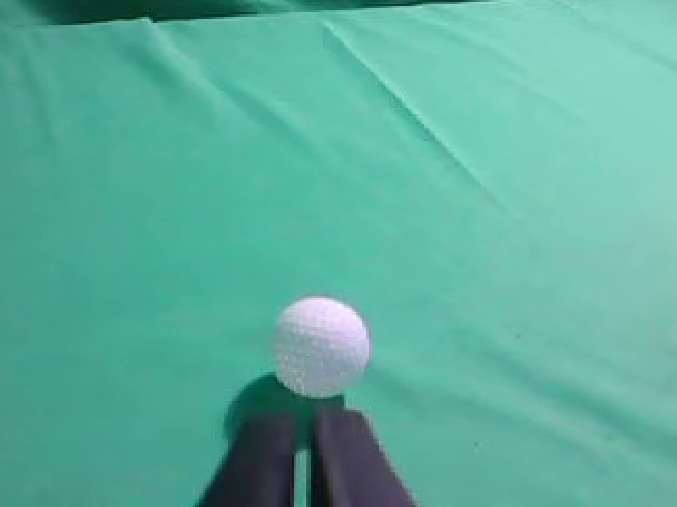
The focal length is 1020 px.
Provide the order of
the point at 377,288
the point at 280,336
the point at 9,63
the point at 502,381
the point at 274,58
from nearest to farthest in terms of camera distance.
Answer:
1. the point at 280,336
2. the point at 502,381
3. the point at 377,288
4. the point at 9,63
5. the point at 274,58

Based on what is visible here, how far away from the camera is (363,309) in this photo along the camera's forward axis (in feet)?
1.534

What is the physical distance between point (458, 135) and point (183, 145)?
16.9 cm

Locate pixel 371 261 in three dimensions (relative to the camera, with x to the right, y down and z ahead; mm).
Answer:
(16, 4, 501)

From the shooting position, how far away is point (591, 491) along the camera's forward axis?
387mm

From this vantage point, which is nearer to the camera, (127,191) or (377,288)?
(377,288)

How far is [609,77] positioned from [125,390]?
1.487 feet

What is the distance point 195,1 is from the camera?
786mm

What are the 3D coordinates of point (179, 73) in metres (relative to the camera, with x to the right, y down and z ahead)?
(-0.106, -0.120, 0.669)

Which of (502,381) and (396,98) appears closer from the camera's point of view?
(502,381)

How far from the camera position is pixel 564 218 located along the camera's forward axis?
1.812 ft

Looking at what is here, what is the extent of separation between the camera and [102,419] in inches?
15.45

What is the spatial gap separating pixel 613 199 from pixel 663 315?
107 millimetres

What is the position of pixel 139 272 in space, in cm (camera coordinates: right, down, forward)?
(-9.4, 0.9, 47.7)

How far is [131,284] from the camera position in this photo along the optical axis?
18.43 inches

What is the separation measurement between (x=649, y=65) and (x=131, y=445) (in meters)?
0.516

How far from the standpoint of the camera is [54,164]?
21.82 inches

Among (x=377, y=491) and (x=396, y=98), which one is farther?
(x=396, y=98)

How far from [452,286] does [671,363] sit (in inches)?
4.02

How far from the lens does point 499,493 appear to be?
0.382m

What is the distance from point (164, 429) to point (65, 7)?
0.460 meters

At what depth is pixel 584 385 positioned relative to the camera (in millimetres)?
437

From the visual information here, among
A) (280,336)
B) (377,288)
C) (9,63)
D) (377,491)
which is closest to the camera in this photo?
(377,491)
